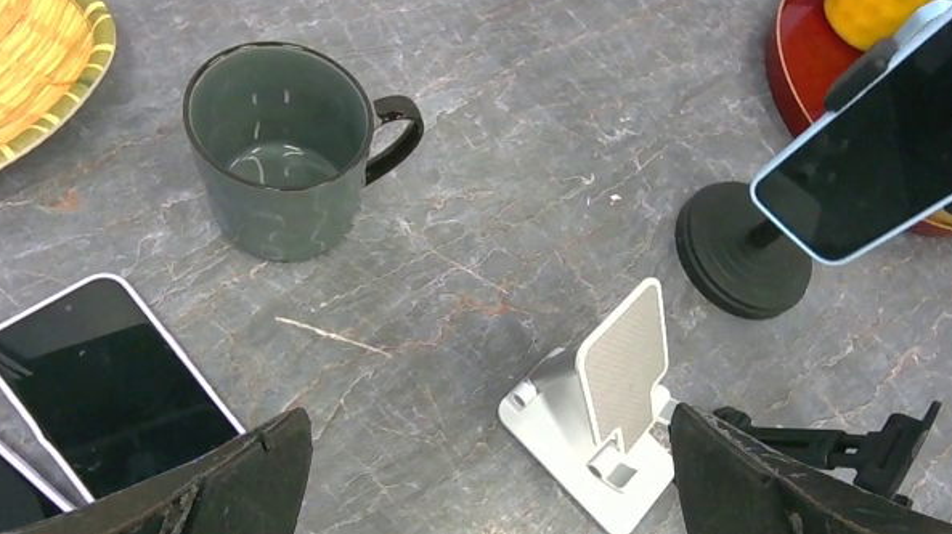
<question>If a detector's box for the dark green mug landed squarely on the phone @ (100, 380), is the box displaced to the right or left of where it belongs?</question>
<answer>Left</answer>
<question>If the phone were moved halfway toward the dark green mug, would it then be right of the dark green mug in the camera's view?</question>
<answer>No</answer>
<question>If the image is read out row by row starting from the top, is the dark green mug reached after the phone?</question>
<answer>No</answer>
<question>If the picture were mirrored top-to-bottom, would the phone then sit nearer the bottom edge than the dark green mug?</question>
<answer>No</answer>
